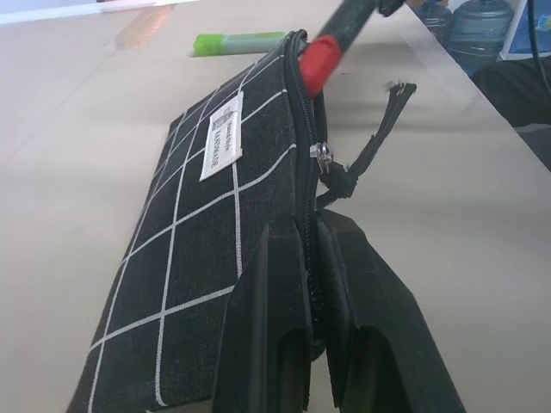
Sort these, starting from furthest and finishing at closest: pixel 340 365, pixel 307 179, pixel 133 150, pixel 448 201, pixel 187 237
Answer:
pixel 133 150, pixel 448 201, pixel 187 237, pixel 307 179, pixel 340 365

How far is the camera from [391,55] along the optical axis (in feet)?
1.17

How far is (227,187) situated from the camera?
5.65 inches

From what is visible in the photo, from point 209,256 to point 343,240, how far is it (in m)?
0.07

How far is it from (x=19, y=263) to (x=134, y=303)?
0.419 ft

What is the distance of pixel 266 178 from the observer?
0.13 m

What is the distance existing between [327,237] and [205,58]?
389 mm

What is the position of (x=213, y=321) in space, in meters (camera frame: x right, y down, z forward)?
(-0.020, 0.038, 0.111)

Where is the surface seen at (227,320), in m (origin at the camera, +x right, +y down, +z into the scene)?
(-0.009, 0.021, 0.064)

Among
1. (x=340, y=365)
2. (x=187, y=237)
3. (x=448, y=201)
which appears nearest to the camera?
(x=340, y=365)

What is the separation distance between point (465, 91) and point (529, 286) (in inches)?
7.55

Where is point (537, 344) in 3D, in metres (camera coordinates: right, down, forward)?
(0.109, 0.057, 0.139)

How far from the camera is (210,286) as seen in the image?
0.12 meters

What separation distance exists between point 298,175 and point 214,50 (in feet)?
1.13

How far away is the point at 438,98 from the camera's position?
0.28m

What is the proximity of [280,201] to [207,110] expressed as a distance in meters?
0.12

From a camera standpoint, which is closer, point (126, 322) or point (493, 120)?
point (126, 322)

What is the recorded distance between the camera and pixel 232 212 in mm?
133

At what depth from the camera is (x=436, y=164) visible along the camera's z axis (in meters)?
0.23

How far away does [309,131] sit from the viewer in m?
0.12

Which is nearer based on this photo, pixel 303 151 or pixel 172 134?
pixel 303 151

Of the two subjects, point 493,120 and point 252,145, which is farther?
point 493,120

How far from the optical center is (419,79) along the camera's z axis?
312 mm
